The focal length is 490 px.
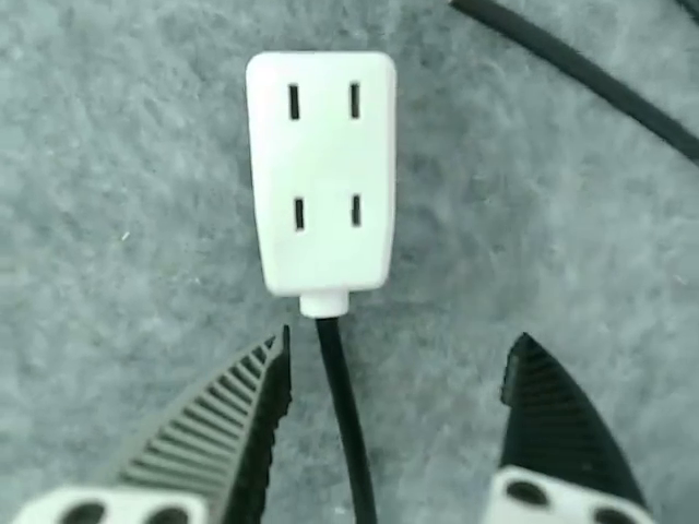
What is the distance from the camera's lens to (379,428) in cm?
13.9

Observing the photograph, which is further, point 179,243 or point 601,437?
point 179,243

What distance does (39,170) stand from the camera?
114 mm

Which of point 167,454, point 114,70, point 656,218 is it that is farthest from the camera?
point 656,218

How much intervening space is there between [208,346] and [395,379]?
0.05 meters

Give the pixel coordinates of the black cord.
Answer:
(345, 403)

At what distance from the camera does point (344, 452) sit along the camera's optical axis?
0.453ft

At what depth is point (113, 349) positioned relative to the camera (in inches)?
4.87

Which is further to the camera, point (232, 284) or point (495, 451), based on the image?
point (495, 451)

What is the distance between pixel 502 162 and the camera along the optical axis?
0.13 m

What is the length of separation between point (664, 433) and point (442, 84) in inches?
5.00

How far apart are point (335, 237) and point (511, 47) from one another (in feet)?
0.22

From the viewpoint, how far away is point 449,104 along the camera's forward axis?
12.5 centimetres

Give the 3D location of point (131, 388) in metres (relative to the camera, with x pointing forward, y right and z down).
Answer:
(0.126, -0.055, 0.032)

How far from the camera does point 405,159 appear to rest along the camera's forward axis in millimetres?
126

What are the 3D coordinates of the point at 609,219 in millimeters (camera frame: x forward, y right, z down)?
(138, 73, -12)

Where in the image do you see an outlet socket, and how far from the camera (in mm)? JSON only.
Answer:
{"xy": [320, 175], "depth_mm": 103}

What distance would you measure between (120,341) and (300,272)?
5.2cm

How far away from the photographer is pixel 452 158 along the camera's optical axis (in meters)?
0.13
